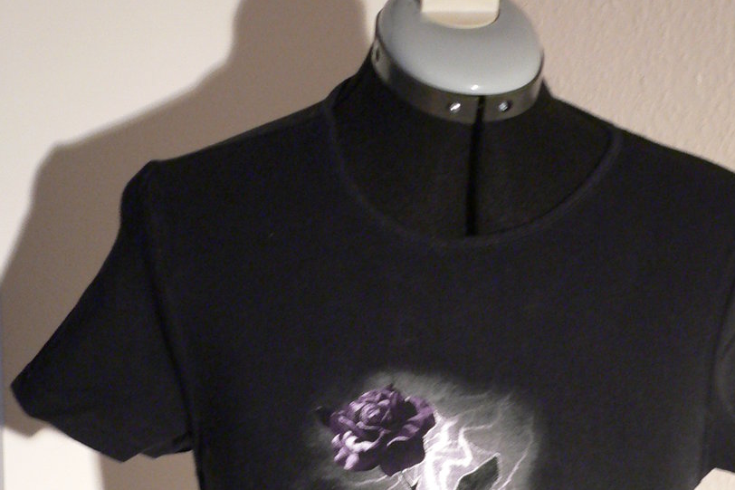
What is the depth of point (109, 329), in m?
1.259
